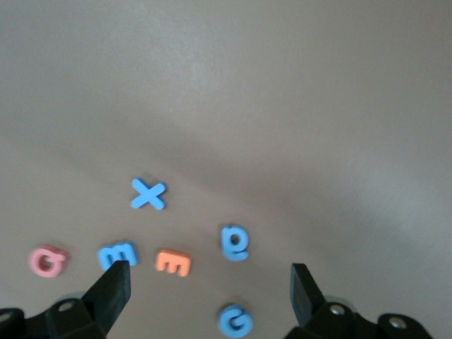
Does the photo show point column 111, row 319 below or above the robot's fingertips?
Below
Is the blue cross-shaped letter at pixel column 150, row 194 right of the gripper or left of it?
Left
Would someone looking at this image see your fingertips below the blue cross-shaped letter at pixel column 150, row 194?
Yes
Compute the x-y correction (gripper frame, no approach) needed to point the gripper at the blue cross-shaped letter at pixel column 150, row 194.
6.4 cm left / 3.3 cm up
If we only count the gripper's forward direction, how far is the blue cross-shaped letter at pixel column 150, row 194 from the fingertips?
9.8 cm
